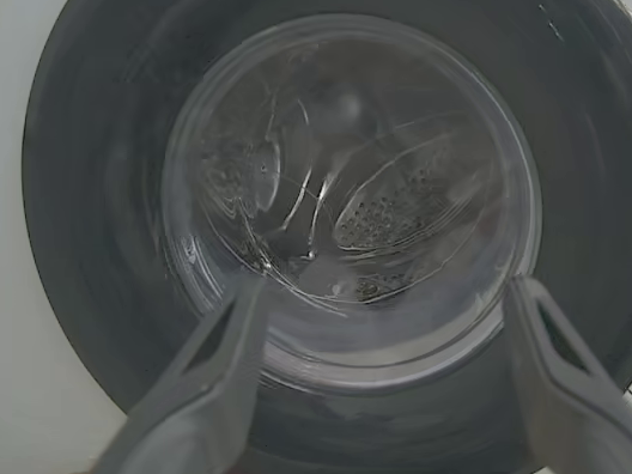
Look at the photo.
I'm trying to figure out if pixel (19,423) or pixel (120,105) is closer to the camera. Which?
a: pixel (19,423)
b: pixel (120,105)
=> b
I'm trying to figure out if pixel (511,55) or pixel (420,432) is closer to the camera. Which?
a: pixel (511,55)
b: pixel (420,432)
=> a
I'm trying to figure out if pixel (322,394) or pixel (46,93) is closer to the camera. Which?
a: pixel (322,394)
b: pixel (46,93)
=> b
Would pixel (149,86) be more than 20 centimetres from the camera in this shot?
a: No
b: Yes
=> b
Distance between pixel (322,394) and pixel (420,432) please
a: 8.5 centimetres
b: 2.4 centimetres
c: 4.5 centimetres
=> a
Measure pixel (120,105) to pixel (149,86), straight line.
a: 2.4 centimetres
b: 4.8 centimetres
=> a
